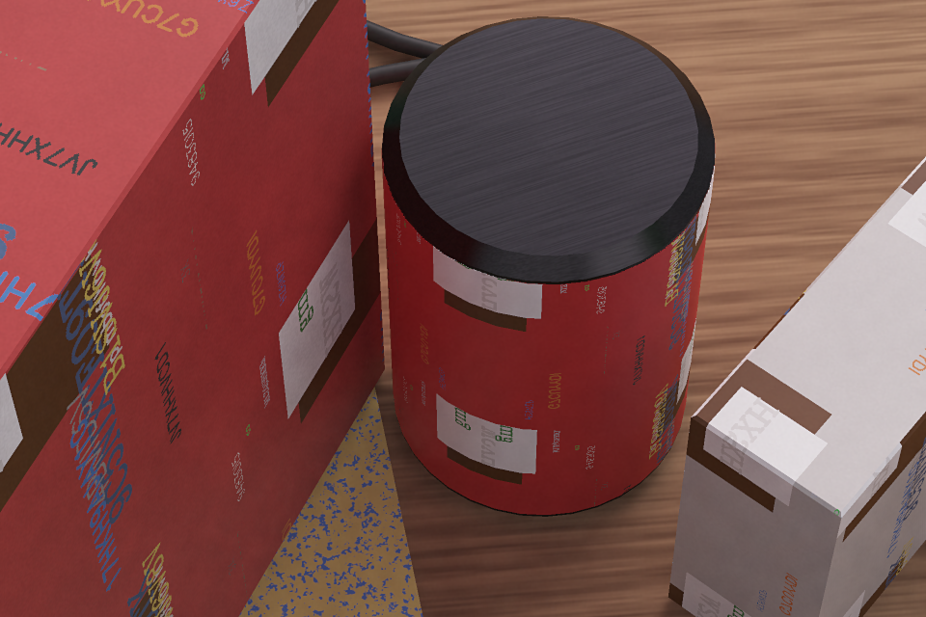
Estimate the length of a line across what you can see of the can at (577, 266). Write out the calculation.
Physical size ≈ 7.2 cm
Opposite edges: (387, 266), (701, 266)
Apparent size = 701 − 387 = 314 px
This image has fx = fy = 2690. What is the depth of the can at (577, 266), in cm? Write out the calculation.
Distance from the camera = focal length × physical size / apparent size = 2690 × 7.2 / 314 = 61.7 cm
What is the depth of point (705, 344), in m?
0.694
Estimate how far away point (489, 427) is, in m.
0.631
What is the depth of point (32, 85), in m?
0.499
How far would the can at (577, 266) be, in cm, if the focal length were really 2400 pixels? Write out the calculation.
Distance from the camera = focal length × physical size / apparent size = 2400 × 7.2 / 314 = 55.0 cm
